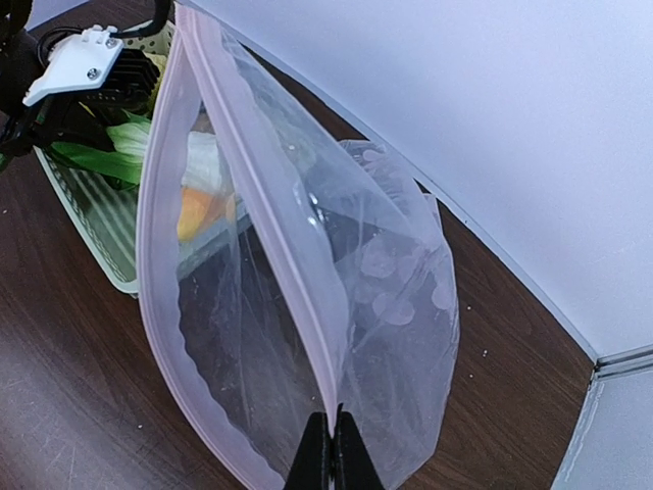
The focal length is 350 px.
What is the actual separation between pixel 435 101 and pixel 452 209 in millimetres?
150

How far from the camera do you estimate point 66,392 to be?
0.230 m

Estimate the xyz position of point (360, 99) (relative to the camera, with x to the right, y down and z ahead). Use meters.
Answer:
(0.041, -0.201, 0.456)

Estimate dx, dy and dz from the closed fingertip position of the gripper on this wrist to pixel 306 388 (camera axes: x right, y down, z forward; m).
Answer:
(-0.025, 0.081, 0.211)

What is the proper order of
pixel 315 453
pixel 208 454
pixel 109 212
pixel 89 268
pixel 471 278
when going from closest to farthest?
pixel 315 453 < pixel 208 454 < pixel 89 268 < pixel 109 212 < pixel 471 278

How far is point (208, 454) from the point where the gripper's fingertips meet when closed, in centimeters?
23.3

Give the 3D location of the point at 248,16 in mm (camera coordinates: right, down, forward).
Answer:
(-134, -365, 467)

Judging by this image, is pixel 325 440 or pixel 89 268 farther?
pixel 89 268

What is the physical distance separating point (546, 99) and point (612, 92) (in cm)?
7.6

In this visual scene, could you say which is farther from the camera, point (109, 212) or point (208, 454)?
point (109, 212)

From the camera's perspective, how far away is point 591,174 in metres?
0.311

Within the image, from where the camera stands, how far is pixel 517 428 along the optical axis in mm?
343

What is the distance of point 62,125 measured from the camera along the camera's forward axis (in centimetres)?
18.4

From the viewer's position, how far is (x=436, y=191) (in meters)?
0.462

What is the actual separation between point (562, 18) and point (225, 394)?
0.477m

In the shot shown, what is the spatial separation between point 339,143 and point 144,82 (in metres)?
0.288

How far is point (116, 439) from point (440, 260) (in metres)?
0.390

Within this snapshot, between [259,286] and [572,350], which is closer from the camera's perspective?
[259,286]

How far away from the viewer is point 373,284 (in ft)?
1.165

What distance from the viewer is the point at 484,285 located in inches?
16.22

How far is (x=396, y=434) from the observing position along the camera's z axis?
304 mm

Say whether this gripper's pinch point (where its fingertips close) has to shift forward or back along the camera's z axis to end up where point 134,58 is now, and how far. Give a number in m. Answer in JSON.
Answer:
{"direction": "forward", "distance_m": 0.071}

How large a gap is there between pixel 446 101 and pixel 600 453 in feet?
1.801

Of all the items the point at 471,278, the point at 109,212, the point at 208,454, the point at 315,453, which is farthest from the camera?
the point at 471,278

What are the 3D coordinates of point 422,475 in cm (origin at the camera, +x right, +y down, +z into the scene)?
(9.4, 23.9, 29.3)

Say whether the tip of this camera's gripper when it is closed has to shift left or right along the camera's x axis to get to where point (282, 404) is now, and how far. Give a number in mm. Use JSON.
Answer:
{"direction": "left", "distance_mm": 47}

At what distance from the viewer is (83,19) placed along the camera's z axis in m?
0.410
